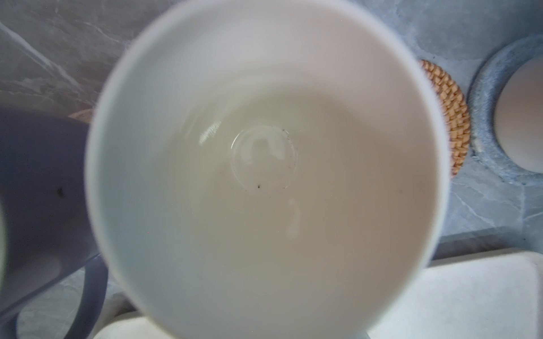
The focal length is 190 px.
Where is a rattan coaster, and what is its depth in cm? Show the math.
Pixel: (445, 87)
Edge pixels: (438, 66), (464, 159)
Span in the image = sqrt((464 - 438)^2 + (159 - 66)^2) = 97 px
Actual span: about 7.1 cm
Distance from the camera = focal length * actual span / span in the image = 190 * 7.1 / 97 = 13.9 cm
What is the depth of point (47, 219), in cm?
7.0
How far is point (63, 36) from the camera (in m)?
0.141
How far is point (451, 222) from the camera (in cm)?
16.1
